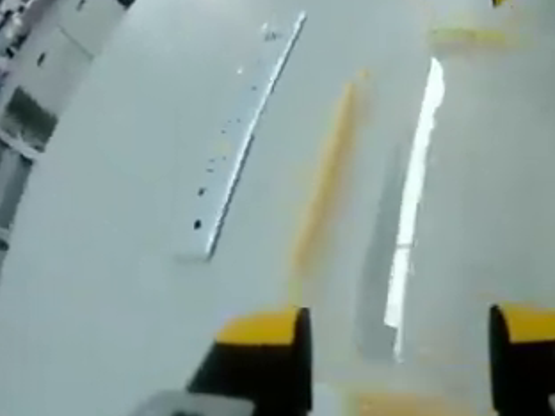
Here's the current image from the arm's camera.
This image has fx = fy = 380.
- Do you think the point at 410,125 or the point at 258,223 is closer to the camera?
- the point at 410,125
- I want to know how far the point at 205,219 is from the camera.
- 359 mm
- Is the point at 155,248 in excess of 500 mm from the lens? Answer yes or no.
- no
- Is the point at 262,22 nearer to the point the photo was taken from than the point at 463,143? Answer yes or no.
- no
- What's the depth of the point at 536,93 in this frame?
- 226 mm
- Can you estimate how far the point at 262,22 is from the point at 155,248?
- 311 mm
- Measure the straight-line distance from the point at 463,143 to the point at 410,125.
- 48 mm
